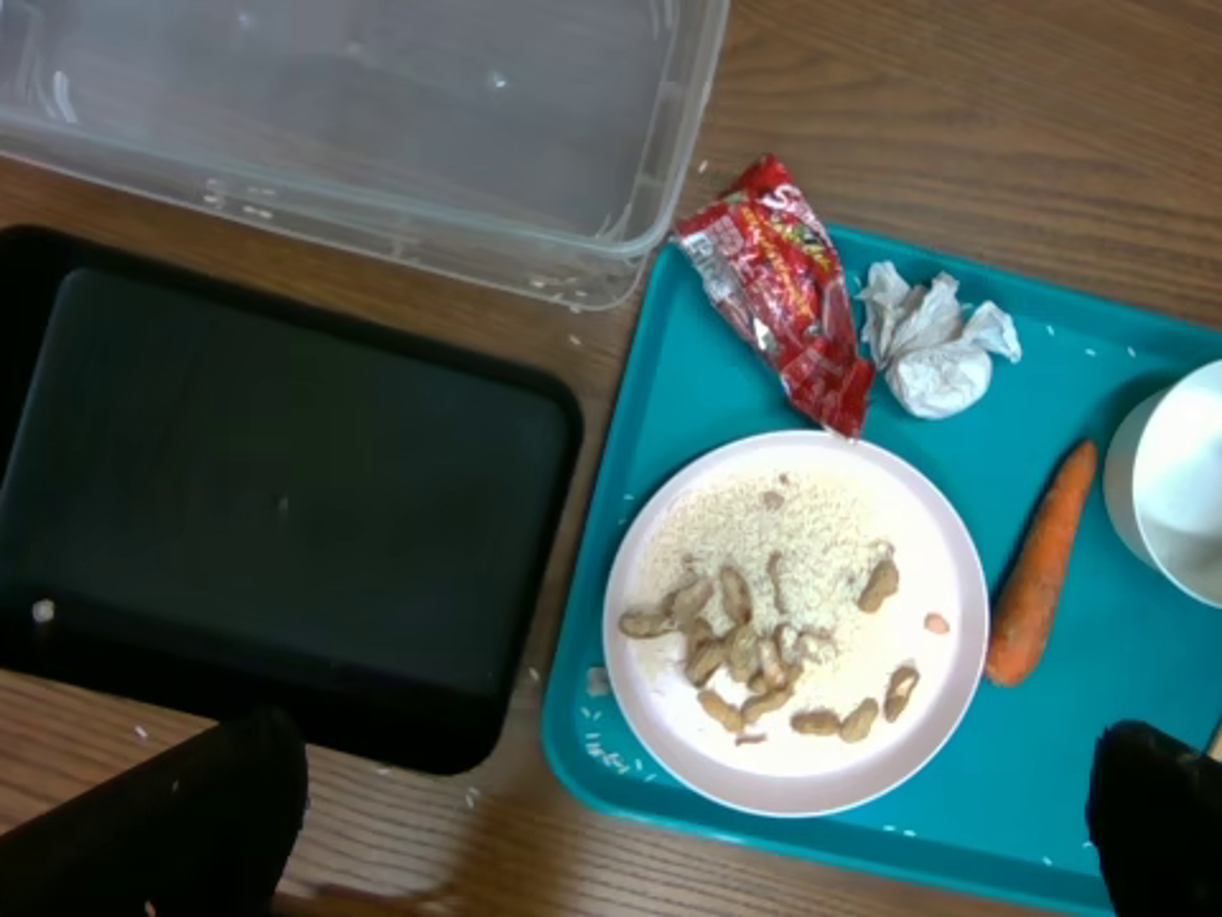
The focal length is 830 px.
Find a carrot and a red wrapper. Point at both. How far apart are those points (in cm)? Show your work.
Carrot: pixel (1029, 599), depth ≈ 39.9 cm
Red wrapper: pixel (757, 243), depth ≈ 38.4 cm
Gap in the image plane ≈ 21.4 cm
Depth gap = 39.9 − 38.4 = 1.5 cm
Distance = √(gap in the image plane² + depth gap²) = √(21.4² + 1.5²) = 21.5 cm
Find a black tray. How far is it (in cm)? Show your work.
Location: (230, 500)
Edges: (173, 706), (289, 302)
Span in the image = √((289 − 173)² + (706 − 302)²) = 420 px
Physical span ≈ 19.9 cm
Distance from the camera = focal length × physical span / span in the image = 830 × 19.9 / 420 = 39.3 cm
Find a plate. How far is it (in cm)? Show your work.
Location: (795, 775)
Edges: (658, 760), (934, 485)
Span in the image = √((934 − 658)² + (760 − 485)²) = 390 px
Physical span ≈ 18.6 cm
Distance from the camera = focal length × physical span / span in the image = 830 × 18.6 / 390 = 39.6 cm
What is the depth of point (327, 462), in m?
0.40
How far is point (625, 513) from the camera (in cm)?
40.5
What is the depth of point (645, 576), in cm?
39.7
